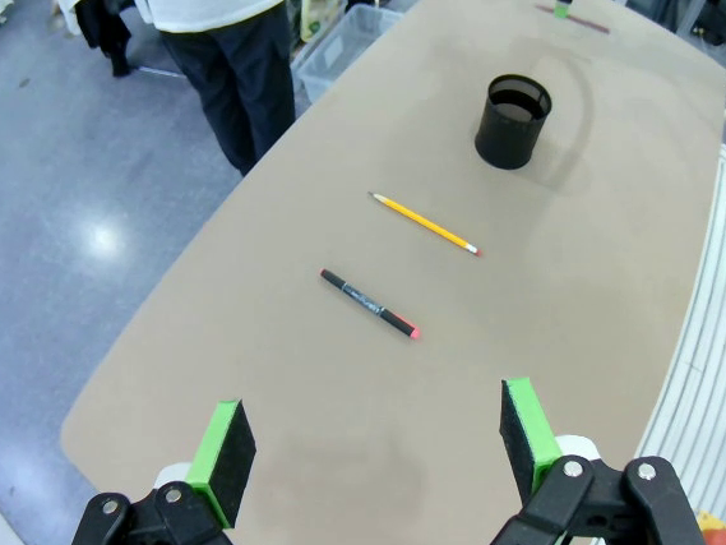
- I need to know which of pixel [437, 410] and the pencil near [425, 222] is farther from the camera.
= pencil near [425, 222]
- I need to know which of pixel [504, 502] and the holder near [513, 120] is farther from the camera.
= holder near [513, 120]
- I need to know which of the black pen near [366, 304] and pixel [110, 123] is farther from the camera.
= pixel [110, 123]
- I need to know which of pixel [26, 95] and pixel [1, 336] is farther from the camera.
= pixel [26, 95]
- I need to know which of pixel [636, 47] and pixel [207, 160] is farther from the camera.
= pixel [207, 160]
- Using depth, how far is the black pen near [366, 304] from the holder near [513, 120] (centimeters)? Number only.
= 27.7
